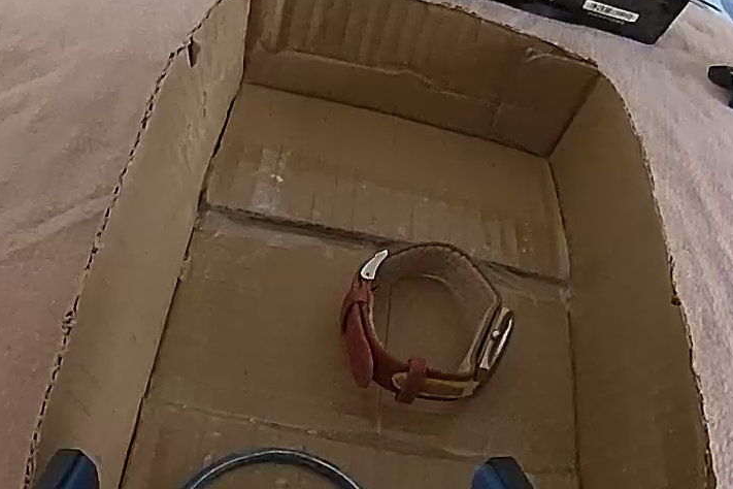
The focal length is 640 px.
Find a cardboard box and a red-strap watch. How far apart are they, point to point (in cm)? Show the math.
Cardboard box: at (325, 124), depth ≈ 27.4 cm
Red-strap watch: at (444, 264), depth ≈ 23.2 cm
Difference across the image ≈ 7.7 cm
Depth difference = 27.4 - 23.2 = 4.2 cm
Distance = √(difference across the image² + depth difference²) = √(7.7² + 4.2²) = 8.8 cm
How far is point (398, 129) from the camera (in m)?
0.279
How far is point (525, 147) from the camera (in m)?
0.282
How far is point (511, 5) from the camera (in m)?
0.372
